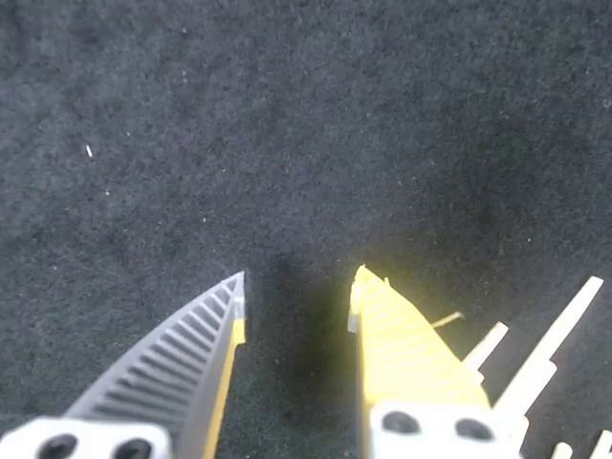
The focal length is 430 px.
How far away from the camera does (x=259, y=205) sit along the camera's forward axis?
5.27 inches

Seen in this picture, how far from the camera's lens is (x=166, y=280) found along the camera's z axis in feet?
0.446

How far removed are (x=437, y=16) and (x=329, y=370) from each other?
0.117 m

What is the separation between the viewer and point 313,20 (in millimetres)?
124

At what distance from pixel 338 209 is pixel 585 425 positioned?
132 mm

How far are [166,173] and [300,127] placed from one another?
0.042 metres

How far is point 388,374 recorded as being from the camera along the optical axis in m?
0.088

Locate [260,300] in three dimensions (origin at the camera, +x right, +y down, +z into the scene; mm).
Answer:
(-11, 25, 141)

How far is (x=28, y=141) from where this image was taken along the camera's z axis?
0.403 ft

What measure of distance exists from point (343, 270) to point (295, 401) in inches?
1.94

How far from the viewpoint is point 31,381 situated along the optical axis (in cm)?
13.8

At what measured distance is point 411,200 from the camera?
5.50 inches

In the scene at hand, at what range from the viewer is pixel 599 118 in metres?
0.140

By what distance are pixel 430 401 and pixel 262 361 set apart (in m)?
0.075

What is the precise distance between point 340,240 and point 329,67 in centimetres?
5.3

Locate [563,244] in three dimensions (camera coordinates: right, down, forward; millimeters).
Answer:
(92, 7, 149)

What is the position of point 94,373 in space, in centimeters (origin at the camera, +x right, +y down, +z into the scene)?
(-6.4, 4.8, 14.1)

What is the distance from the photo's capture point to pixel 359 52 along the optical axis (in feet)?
0.419
